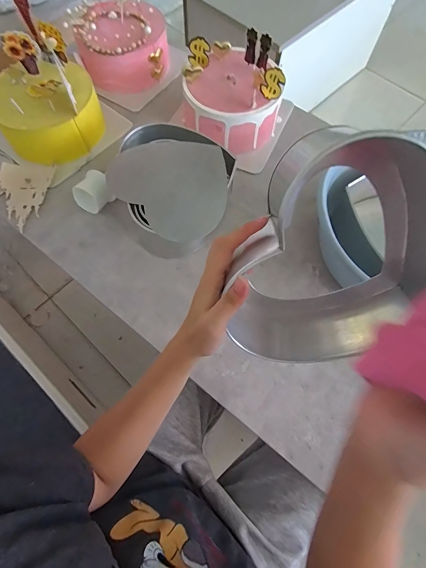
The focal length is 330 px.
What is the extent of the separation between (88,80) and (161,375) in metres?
0.54

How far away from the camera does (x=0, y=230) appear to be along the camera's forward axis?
1.08 metres

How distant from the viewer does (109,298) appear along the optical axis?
52.0 cm

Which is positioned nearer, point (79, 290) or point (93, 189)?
point (93, 189)

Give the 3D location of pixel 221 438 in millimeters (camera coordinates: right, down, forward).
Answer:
(20, 361, 764)

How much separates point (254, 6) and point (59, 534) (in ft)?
4.92

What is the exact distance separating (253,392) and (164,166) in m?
0.37

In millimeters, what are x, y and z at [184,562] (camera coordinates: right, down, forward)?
(-26, 261, 306)

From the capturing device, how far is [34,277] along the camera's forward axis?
102.6 centimetres

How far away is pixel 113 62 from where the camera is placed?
0.67 meters

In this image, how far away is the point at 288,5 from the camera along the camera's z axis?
1.14m

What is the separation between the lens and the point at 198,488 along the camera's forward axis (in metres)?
0.47

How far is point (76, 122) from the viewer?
1.803ft

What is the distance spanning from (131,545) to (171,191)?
1.454 ft

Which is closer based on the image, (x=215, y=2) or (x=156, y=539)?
(x=156, y=539)

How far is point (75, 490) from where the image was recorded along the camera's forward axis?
29.3 cm

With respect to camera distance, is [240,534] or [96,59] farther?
[96,59]

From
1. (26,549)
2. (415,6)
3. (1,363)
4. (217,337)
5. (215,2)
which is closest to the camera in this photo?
(26,549)

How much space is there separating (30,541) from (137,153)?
483 millimetres

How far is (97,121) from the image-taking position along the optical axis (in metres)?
0.59

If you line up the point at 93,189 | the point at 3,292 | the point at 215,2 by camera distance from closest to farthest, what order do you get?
the point at 93,189 < the point at 3,292 < the point at 215,2

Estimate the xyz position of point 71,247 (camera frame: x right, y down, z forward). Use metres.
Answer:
(-0.231, -0.059, 0.530)

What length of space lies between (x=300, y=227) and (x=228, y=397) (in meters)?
0.29
